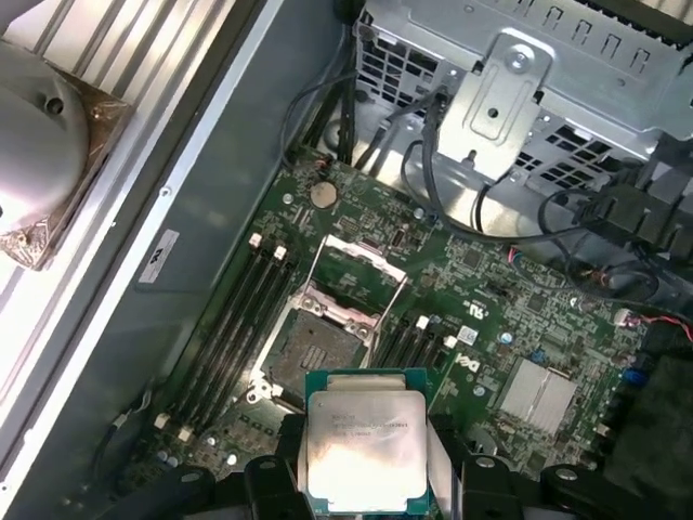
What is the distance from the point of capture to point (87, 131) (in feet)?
1.134

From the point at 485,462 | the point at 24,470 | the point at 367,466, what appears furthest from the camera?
the point at 24,470

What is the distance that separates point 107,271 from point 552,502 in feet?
0.582

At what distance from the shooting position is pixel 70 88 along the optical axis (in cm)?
34.5

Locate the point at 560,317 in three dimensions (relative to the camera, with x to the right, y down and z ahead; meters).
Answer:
(0.163, 0.040, 0.323)

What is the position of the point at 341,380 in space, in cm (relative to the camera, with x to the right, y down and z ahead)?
(-0.1, 4.3, 16.0)

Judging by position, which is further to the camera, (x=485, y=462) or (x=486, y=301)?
(x=486, y=301)

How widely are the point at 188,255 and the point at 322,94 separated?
173 millimetres

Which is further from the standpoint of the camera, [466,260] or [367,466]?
[466,260]

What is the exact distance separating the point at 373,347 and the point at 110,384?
0.172m

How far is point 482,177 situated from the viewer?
25.4 cm

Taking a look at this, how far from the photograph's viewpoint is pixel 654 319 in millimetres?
304

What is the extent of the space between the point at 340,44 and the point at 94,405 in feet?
0.976

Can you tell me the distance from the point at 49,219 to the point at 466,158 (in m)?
0.325

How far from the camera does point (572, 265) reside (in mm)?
324

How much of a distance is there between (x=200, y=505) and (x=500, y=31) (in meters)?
0.279

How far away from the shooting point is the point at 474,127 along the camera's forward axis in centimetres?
25.0

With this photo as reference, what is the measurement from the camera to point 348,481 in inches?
6.03

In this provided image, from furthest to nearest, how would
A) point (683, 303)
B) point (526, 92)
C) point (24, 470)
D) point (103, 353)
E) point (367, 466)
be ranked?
1. point (683, 303)
2. point (526, 92)
3. point (103, 353)
4. point (24, 470)
5. point (367, 466)

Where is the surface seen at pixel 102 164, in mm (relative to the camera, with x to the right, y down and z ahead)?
(-203, -85, 358)

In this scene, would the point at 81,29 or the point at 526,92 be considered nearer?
the point at 526,92

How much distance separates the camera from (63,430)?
0.218 metres

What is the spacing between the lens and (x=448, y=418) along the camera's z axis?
0.148 m
